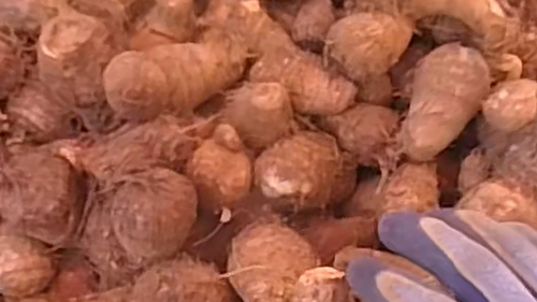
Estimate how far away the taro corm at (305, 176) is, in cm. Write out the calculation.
Edge pixels: (254, 171), (356, 171)
Actual size ~ 6.2 cm
Size in pixels = 356 - 254 = 102 px
Focal length ~ 700 px
Distance = focal length * actual size / size in pixels = 700 * 6.2 / 102 = 42.5 cm
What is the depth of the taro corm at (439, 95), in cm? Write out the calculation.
Edge pixels: (455, 43), (428, 161)
Actual size ~ 7.3 cm
Size in pixels = sqrt((455 - 428)**2 + (161 - 43)**2) = 121 px
Distance = focal length * actual size / size in pixels = 700 * 7.3 / 121 = 42.2 cm
